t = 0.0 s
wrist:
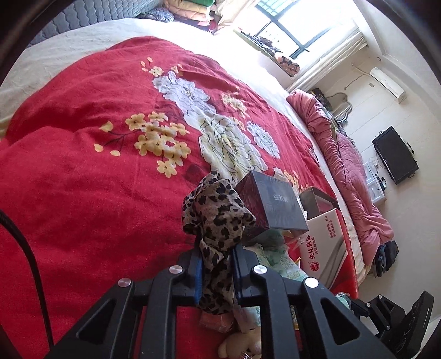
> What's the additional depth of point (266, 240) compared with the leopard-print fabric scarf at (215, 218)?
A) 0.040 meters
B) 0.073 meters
B) 0.073 meters
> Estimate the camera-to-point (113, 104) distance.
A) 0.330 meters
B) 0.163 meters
B) 0.163 meters
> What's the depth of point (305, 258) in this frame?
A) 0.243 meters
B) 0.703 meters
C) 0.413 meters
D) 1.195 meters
A) 0.243 meters
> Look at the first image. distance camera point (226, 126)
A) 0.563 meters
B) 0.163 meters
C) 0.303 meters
C) 0.303 meters
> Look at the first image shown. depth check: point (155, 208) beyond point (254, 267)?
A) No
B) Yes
B) Yes
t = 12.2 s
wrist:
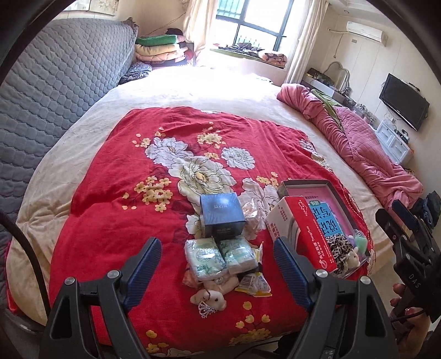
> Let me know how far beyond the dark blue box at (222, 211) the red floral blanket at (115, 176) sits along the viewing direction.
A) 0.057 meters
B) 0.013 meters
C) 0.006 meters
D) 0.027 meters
A) 0.057 meters
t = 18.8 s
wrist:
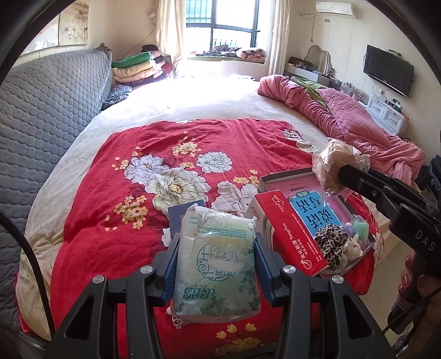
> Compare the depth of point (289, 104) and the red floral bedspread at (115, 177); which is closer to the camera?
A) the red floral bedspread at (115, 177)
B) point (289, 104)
A) the red floral bedspread at (115, 177)
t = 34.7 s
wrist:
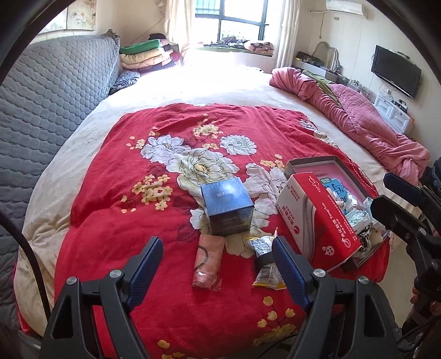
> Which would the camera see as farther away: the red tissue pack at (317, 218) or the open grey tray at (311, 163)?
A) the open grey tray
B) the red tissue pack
A) the open grey tray
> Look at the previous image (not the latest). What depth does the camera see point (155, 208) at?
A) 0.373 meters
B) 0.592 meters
A) 0.373 meters
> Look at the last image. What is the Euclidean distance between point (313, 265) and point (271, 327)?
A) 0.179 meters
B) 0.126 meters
B) 0.126 meters
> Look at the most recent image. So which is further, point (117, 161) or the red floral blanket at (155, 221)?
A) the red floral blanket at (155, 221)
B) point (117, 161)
B) point (117, 161)
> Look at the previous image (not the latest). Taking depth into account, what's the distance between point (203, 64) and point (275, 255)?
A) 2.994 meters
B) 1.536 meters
A) 2.994 meters
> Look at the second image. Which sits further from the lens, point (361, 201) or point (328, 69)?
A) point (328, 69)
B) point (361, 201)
A) point (328, 69)
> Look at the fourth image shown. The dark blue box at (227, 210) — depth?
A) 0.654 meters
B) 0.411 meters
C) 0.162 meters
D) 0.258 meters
D) 0.258 meters
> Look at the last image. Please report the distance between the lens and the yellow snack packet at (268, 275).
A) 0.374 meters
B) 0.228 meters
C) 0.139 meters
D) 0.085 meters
B) 0.228 meters
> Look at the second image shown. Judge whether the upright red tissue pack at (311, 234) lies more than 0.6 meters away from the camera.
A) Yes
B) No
B) No
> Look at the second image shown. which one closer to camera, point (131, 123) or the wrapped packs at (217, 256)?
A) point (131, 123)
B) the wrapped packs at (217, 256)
B) the wrapped packs at (217, 256)
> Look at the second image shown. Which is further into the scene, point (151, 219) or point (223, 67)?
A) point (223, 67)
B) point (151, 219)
A) point (223, 67)
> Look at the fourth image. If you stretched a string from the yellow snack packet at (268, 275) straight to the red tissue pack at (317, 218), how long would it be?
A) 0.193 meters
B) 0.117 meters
B) 0.117 meters
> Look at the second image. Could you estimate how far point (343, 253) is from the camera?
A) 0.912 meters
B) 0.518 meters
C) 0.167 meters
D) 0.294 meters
D) 0.294 meters
